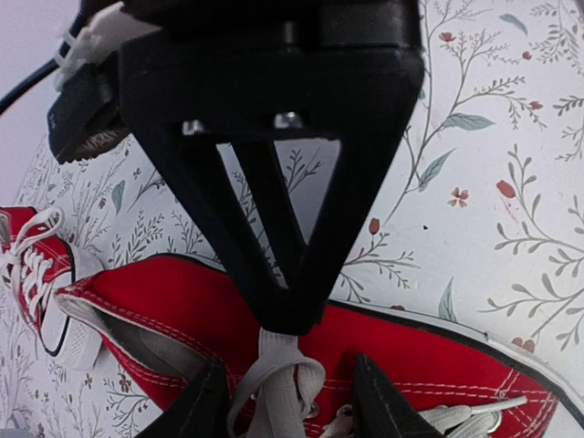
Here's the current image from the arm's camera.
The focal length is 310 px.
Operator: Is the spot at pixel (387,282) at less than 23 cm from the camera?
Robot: yes
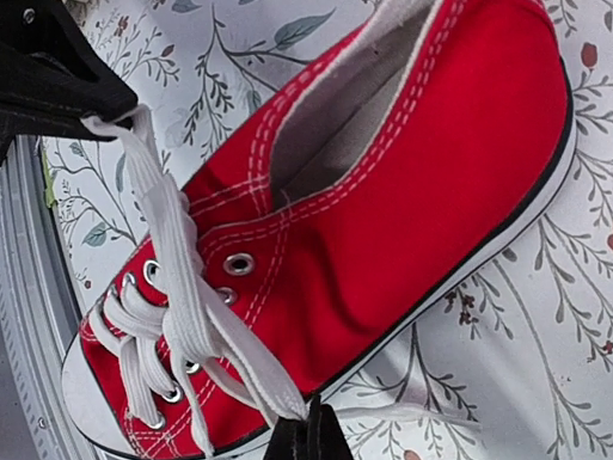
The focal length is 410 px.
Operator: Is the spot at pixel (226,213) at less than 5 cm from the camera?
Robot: no
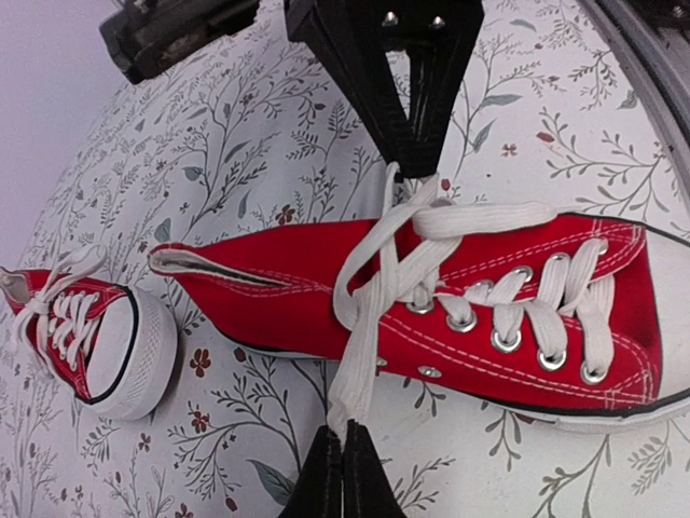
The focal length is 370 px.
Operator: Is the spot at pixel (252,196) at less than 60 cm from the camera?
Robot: yes
